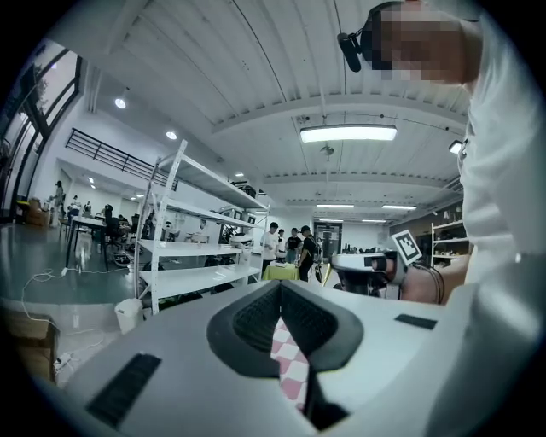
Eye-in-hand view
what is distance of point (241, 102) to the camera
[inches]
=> 52.6 inches
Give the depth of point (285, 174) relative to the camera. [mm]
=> 3243 millimetres
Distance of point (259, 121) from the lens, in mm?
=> 1443 millimetres
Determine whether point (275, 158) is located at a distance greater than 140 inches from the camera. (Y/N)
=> N
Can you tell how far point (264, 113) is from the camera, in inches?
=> 53.6 inches
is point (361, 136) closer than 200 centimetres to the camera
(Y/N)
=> Y
